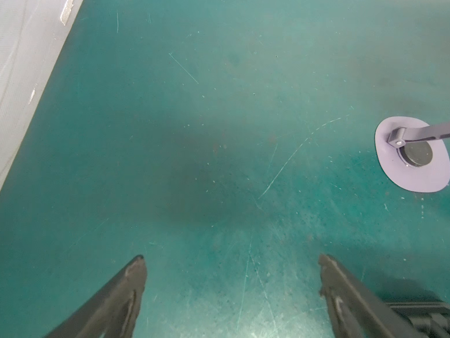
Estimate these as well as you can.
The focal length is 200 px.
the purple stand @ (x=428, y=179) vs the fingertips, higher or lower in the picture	Higher
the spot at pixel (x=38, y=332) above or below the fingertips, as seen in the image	Below
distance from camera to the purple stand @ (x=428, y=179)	20.9 cm
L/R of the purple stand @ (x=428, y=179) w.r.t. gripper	Right
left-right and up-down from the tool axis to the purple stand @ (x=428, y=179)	21.2 cm right, 2.5 cm down
